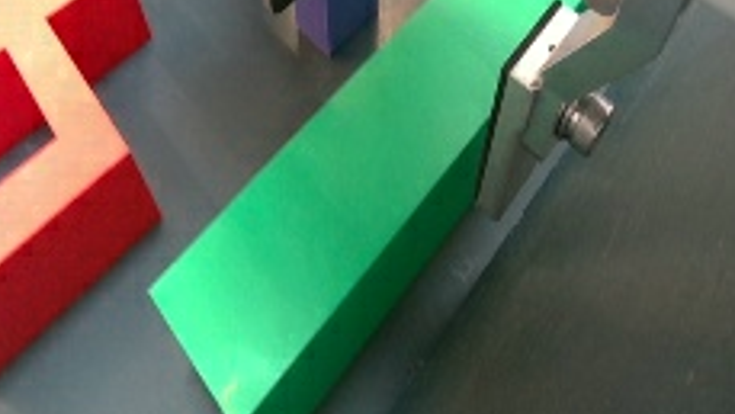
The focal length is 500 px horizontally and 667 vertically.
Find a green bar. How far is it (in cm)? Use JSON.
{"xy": [284, 290], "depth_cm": 12.5}
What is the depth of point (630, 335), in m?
0.104
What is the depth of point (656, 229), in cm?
12.0
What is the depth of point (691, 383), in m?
0.089
